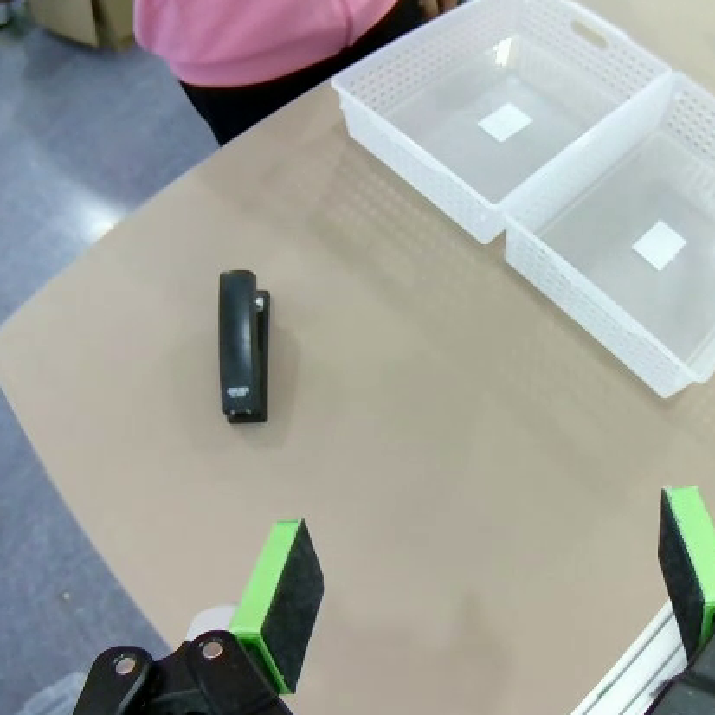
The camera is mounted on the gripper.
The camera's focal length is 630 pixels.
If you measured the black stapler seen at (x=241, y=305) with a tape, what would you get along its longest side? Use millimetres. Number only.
119
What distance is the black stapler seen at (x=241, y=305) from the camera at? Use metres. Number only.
0.477
